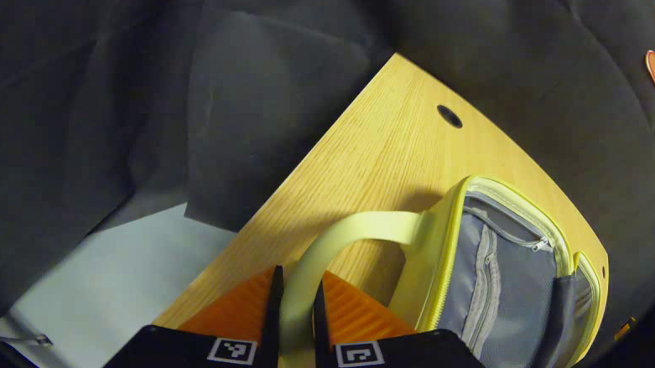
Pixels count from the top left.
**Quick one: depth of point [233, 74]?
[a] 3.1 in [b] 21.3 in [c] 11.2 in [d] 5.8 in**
b

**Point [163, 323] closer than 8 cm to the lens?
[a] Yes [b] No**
b

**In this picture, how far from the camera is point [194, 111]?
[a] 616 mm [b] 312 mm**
a

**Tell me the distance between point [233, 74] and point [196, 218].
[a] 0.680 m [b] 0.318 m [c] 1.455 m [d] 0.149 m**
a

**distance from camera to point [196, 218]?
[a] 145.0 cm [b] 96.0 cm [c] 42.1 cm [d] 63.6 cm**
b

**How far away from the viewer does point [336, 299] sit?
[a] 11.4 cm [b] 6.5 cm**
a

